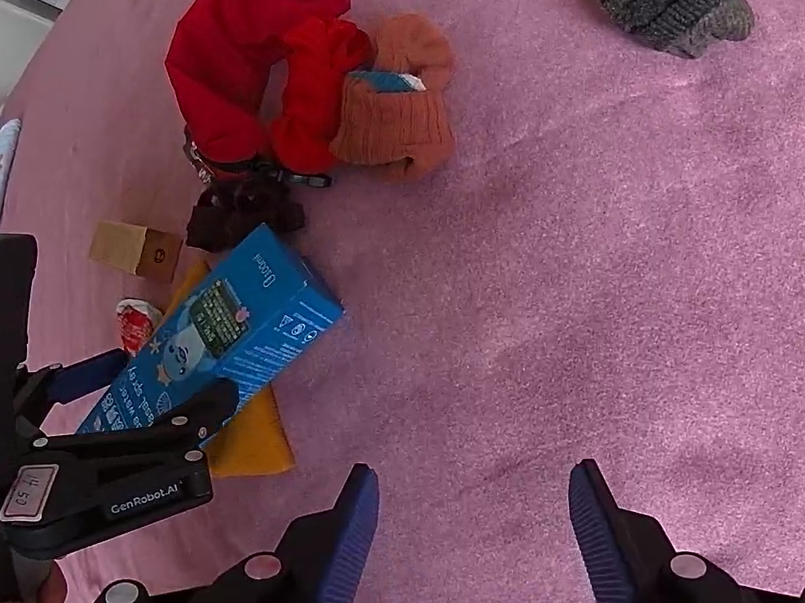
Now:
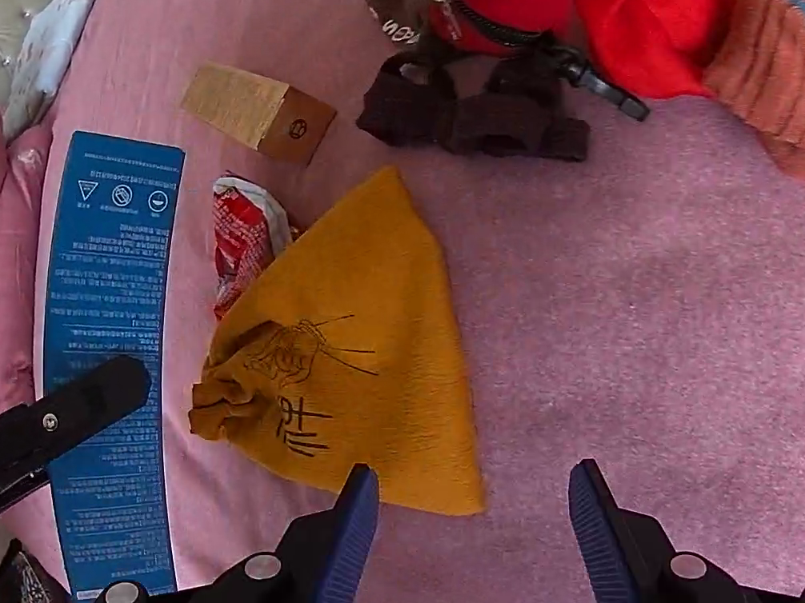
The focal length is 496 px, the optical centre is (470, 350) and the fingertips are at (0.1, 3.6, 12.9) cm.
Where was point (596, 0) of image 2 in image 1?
[277, 125]
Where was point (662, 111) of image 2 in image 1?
[334, 176]
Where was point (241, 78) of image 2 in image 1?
[122, 228]
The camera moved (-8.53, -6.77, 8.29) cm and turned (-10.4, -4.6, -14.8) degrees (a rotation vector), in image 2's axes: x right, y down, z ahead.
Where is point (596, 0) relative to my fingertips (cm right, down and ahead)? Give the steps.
Match in image 1: (277, 125)
Lens distortion: too large to triangulate
Depth by eye ~ 12.0 cm
Right of the camera ~ 3.9 cm
Down from the camera ~ -10.7 cm
Offset = (right, down, depth) - fingertips = (3.9, -10.7, 12.0) - (0.1, 3.6, 12.9) = (3.8, -14.3, -0.9) cm
Between the fingers? no
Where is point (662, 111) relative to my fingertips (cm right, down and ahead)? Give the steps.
Match in image 1: (334, 176)
Lens distortion: too large to triangulate
Depth by eye ~ 14.9 cm
Right of the camera ~ 6.7 cm
Down from the camera ~ -8.3 cm
Offset = (right, down, depth) - fingertips = (6.7, -8.3, 14.9) - (0.1, 3.6, 12.9) = (6.6, -11.9, 2.0) cm
Between the fingers? no
